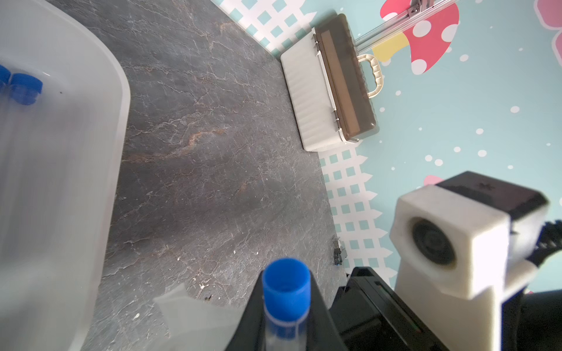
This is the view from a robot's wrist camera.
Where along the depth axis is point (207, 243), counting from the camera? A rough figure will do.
about 27 centimeters
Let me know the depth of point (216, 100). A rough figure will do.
about 35 centimeters
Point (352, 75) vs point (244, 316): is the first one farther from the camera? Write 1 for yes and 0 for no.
1
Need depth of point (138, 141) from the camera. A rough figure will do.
about 23 centimeters
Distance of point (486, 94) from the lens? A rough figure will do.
about 53 centimeters
